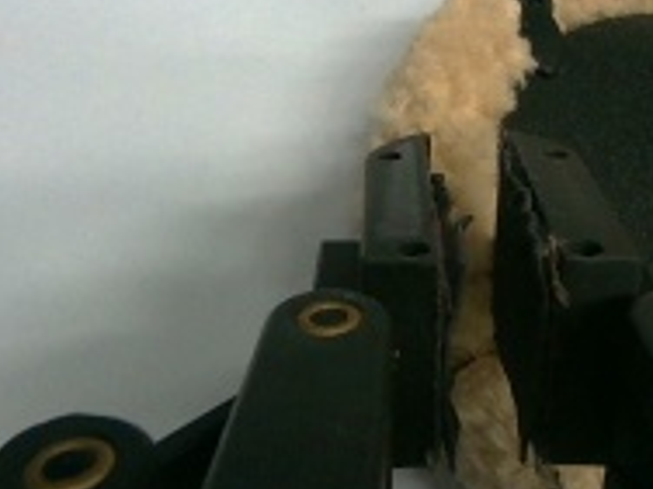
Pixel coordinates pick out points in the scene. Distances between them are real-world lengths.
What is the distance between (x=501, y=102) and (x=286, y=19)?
7.0 centimetres

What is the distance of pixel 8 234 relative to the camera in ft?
0.463

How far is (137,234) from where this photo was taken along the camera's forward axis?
5.68 inches

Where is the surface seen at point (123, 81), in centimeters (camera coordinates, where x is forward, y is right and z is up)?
(15.7, -4.1, 3.4)

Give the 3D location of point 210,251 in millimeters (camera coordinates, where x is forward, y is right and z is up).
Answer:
(145, -22, -1)

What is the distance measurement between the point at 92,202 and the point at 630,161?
9.7 cm

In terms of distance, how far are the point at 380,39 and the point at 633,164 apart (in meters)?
0.074

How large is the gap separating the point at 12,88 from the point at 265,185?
0.053 m

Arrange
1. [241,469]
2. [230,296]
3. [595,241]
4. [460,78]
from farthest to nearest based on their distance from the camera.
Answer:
1. [230,296]
2. [460,78]
3. [595,241]
4. [241,469]

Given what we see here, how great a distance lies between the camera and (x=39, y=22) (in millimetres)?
160

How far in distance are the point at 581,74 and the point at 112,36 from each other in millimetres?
97

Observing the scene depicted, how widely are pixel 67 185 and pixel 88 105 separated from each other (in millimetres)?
18

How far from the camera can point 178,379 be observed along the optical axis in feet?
0.446

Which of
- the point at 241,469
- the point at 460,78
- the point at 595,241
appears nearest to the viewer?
the point at 241,469

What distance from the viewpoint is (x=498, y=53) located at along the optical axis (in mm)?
122

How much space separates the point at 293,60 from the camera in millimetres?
166

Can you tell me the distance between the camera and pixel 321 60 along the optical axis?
0.167 meters

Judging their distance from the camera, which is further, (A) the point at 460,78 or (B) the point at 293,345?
(A) the point at 460,78

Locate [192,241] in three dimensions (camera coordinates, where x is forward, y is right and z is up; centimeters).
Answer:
(14.5, -2.5, 0.1)

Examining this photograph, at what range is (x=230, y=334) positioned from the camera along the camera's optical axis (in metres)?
0.140

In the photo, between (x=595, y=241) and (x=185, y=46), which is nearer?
(x=595, y=241)

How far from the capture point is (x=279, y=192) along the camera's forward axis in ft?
0.500
